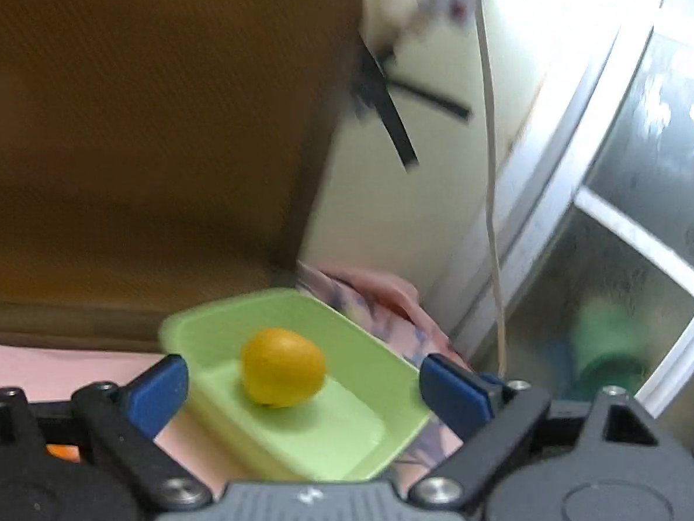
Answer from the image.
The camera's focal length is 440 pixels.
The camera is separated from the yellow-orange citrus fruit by 29.8 centimeters.
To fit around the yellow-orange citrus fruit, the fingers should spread 6.2 centimeters.
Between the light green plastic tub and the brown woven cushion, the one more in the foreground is the brown woven cushion.
